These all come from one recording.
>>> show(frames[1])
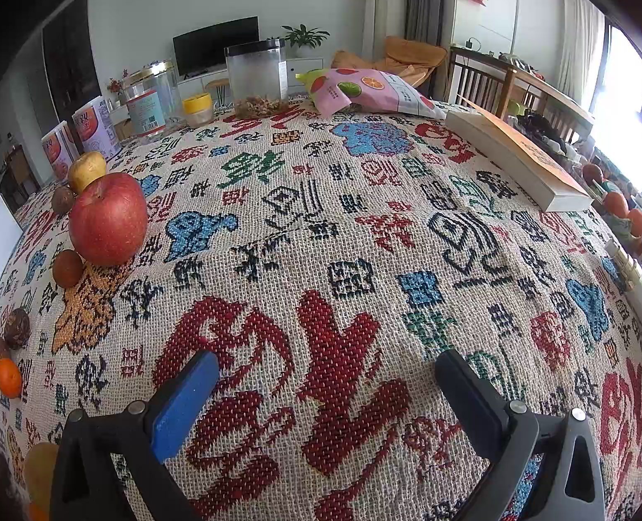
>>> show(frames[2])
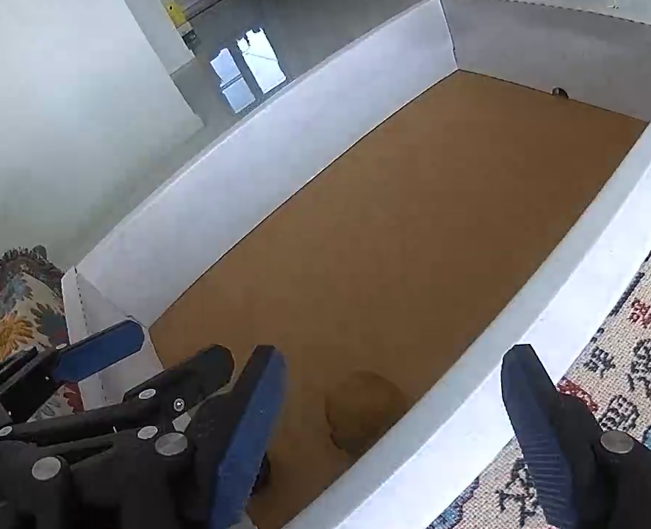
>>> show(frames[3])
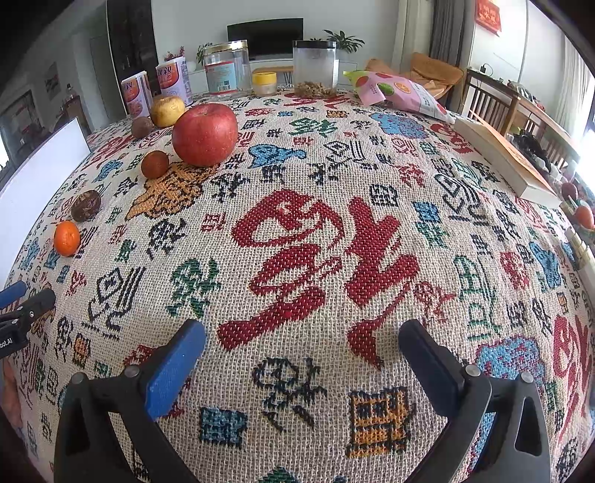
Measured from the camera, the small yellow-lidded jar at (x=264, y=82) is 328 millimeters away.
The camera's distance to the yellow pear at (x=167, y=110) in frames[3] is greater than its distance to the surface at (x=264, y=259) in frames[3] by 128 millimeters.
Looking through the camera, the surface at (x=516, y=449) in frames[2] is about 216 millimeters away.
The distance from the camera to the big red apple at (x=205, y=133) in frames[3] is 162 millimeters.
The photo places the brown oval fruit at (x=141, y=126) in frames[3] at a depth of 253 millimeters.
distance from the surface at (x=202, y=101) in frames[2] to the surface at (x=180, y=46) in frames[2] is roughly 1065 millimeters
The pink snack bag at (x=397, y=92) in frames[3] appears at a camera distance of 284 millimeters.
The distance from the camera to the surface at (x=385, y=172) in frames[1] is 202 millimeters.
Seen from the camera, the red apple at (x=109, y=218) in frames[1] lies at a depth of 116 millimeters.
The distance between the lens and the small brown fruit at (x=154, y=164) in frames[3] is 178 millimeters.
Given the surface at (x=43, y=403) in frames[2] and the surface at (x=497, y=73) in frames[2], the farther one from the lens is the surface at (x=497, y=73) in frames[2].
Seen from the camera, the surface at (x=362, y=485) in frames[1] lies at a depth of 70 millimeters.
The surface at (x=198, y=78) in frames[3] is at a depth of 1888 millimeters.
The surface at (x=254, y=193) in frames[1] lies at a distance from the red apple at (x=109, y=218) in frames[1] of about 106 millimeters.
